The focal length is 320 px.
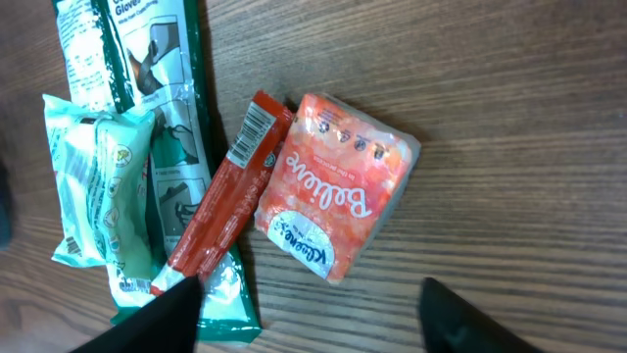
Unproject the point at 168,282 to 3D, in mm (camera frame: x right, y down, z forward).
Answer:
(-90, 68, 200)

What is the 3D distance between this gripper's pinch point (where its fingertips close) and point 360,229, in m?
0.048

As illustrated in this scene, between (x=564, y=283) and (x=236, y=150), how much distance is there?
0.518ft

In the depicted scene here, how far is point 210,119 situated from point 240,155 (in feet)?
0.148

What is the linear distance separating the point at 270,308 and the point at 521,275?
0.457ft

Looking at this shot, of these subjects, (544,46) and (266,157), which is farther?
(266,157)

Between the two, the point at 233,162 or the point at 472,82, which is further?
the point at 233,162

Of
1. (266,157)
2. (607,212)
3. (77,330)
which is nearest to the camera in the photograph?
(607,212)

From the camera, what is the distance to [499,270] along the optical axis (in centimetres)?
13.7

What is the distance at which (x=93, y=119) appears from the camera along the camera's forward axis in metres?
0.186

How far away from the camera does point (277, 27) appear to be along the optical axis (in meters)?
0.165

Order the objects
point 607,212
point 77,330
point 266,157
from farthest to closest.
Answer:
point 77,330 > point 266,157 > point 607,212

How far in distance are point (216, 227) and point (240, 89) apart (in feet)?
0.265

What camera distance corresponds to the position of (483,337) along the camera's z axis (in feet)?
0.201

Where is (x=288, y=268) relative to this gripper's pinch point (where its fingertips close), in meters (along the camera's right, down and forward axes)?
(-0.013, 0.020, 0.095)

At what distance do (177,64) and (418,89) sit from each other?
5.26 inches

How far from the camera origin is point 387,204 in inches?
5.16

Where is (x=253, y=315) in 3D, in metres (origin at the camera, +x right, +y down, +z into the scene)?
(-0.037, 0.089, 0.203)

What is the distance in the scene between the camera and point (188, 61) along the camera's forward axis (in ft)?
0.599

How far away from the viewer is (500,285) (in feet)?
0.453

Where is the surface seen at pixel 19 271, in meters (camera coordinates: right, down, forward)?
(-0.344, 0.113, 0.372)

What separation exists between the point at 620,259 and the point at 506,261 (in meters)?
0.037

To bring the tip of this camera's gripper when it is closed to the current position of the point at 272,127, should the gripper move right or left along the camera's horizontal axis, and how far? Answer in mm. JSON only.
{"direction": "left", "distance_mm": 19}

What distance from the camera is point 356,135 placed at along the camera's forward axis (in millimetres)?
128

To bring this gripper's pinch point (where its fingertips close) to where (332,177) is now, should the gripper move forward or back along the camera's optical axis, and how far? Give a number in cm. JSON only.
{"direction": "forward", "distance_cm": 4.1}

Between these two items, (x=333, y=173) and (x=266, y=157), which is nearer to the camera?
(x=333, y=173)

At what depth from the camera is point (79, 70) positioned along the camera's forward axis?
9.01 inches
